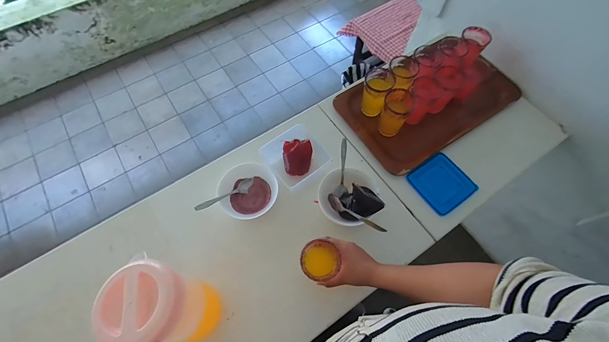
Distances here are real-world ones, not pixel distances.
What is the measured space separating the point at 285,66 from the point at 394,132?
1.328 metres

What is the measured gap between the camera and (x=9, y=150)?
1620 mm

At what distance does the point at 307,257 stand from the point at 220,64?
5.487 ft

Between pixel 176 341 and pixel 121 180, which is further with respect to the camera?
pixel 121 180

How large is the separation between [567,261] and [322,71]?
5.019 ft

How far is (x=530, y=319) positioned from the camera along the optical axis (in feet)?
0.719

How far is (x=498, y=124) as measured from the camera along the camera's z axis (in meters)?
0.915

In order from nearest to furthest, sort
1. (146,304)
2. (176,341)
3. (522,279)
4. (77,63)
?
(522,279)
(146,304)
(176,341)
(77,63)

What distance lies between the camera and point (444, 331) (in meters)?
0.236

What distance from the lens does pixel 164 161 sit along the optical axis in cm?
161.2

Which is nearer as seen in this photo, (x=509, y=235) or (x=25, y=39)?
(x=509, y=235)

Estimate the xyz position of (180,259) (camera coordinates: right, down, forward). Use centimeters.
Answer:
(-29.2, 21.0, 66.6)

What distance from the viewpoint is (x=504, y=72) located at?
0.922m

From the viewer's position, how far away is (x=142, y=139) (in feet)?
5.436

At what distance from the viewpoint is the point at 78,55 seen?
1.763 m

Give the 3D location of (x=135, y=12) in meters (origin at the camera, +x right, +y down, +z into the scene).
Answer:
(-1.065, -1.001, 1.775)

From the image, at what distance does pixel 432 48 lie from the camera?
78.3 centimetres

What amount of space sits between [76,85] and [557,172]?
8.365 ft

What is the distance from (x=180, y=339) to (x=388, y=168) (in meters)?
0.595

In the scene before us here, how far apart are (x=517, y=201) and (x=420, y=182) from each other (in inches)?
26.40

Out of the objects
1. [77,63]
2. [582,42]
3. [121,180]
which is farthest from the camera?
[77,63]

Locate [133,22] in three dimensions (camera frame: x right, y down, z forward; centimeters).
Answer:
(-109.4, -95.6, 180.7)

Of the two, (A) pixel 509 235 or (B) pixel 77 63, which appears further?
(B) pixel 77 63
